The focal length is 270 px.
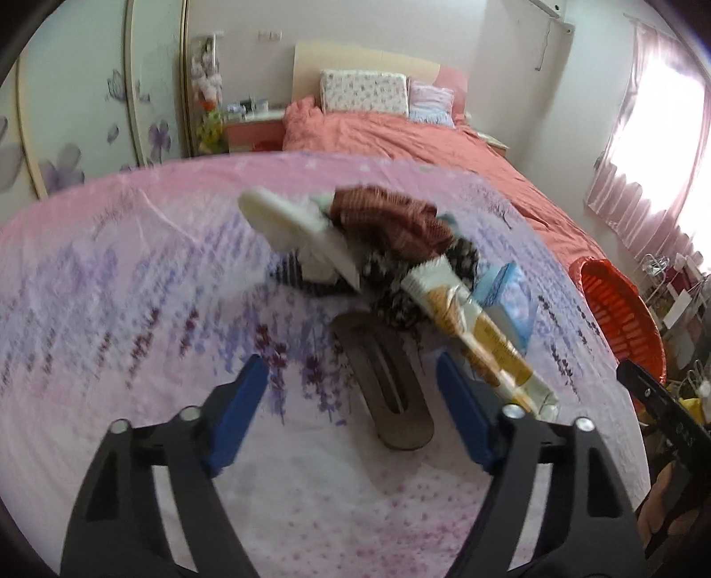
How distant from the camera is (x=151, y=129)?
107.6 cm

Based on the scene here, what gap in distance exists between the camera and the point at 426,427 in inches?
5.32

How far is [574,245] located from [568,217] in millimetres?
384

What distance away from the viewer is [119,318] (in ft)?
0.53

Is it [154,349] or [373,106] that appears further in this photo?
[373,106]

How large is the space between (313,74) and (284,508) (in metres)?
2.24

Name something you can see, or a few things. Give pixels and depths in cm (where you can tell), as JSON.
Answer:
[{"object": "blue box", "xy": [511, 293], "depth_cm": 18.9}, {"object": "yellow-and-white snack wrapper", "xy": [471, 329], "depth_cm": 14.5}, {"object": "pink flowered tablecloth", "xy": [133, 284], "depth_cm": 18.7}, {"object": "red-brown cloth", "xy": [391, 218], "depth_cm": 16.0}, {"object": "orange basket", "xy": [622, 311]}]

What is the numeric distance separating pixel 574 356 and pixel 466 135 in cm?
210.8

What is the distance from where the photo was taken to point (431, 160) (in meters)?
1.21

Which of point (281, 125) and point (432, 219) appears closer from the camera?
point (432, 219)

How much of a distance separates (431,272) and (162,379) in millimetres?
186

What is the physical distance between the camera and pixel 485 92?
6.207ft

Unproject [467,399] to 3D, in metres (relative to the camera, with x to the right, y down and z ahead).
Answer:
(0.037, 0.035, 0.078)

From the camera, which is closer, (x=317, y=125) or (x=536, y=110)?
(x=317, y=125)

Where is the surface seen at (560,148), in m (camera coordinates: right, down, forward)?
(2.165, -1.487, 1.974)

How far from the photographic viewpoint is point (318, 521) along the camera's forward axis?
0.11 meters

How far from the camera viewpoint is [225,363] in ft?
0.53

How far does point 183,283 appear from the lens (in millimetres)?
198
